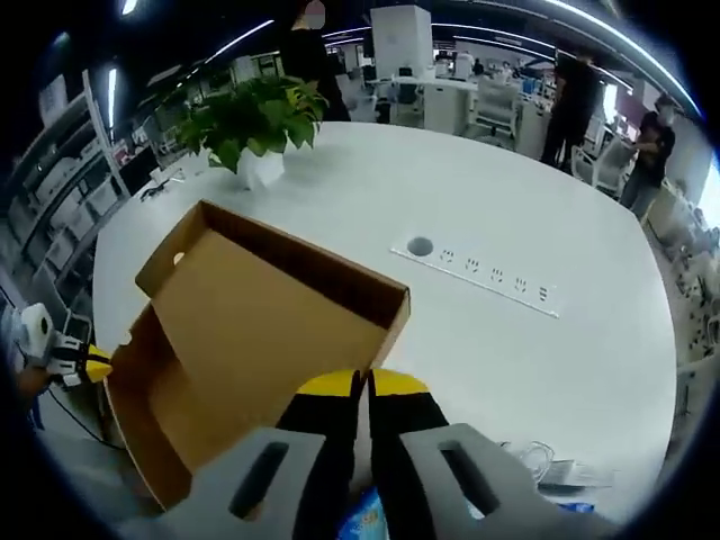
1. Estimate how far from the lens the plant near column 253, row 118 is.
Estimated at 0.389 metres.
2. The lid near column 259, row 304 — depth?
0.192 metres from the camera.
3. From where this photo was taken, how far away is pixel column 230, row 278?
The camera is 0.215 metres from pixel column 230, row 278.
4. Depth of pixel column 433, row 154 minus depth of pixel column 290, row 291?
0.399 metres.
